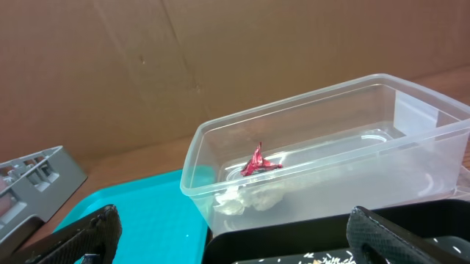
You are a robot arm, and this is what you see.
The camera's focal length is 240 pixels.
Viewed through the wrist-mounted camera, the black tray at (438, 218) is displaced vertically from the gripper's boresight by 11 centimeters down.
Measured against the claw, the black tray lies right.
Along the gripper's pointing direction, the black tray lies ahead of the fingertips by 11 centimeters.
